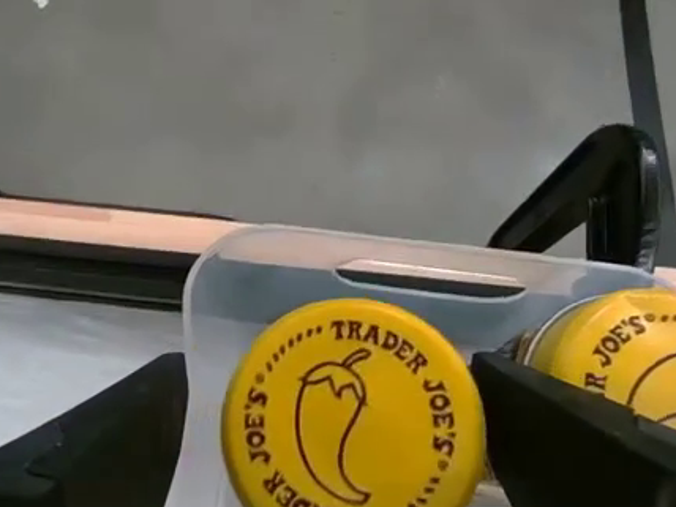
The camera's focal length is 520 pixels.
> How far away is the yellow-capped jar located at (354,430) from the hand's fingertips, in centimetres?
around 1.8 cm
